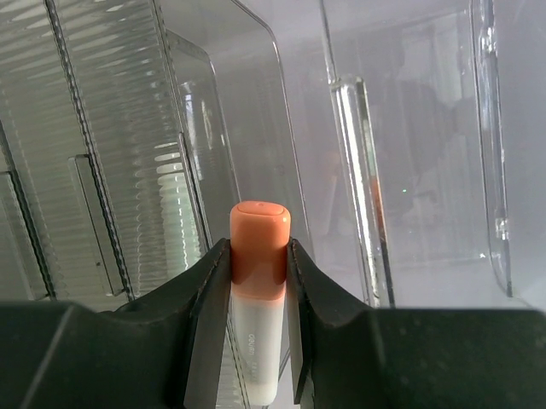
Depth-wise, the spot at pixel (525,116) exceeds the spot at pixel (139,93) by 12 centimeters.
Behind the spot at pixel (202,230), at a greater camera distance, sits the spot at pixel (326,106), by 17 centimeters.
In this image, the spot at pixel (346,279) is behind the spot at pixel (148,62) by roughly 21 centimeters.
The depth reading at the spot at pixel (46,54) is 15 centimeters.
